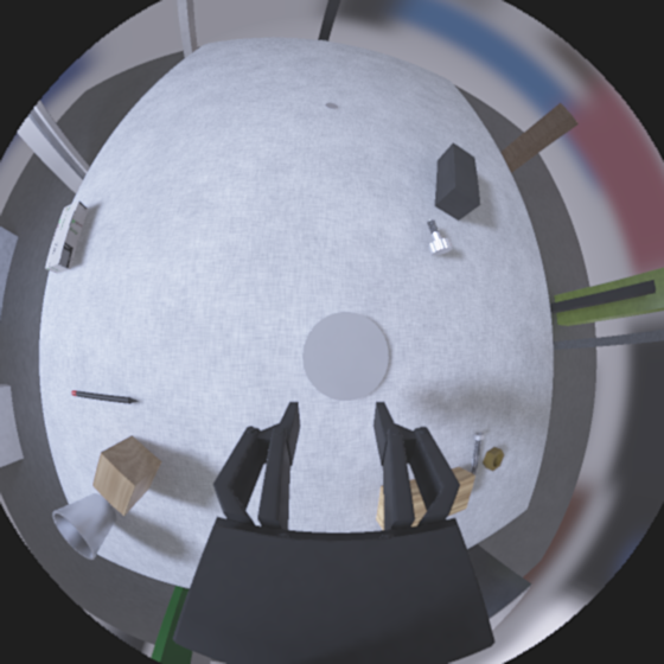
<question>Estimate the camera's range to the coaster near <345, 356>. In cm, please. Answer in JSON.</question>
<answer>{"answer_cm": 22.6}</answer>
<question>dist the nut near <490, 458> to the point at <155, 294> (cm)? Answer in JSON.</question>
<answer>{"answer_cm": 47.6}</answer>
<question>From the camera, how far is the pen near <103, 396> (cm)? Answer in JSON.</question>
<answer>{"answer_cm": 16.1}</answer>
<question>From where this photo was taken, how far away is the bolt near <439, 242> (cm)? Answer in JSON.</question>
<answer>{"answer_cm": 24.1}</answer>
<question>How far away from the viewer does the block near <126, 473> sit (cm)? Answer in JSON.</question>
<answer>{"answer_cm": 12.1}</answer>
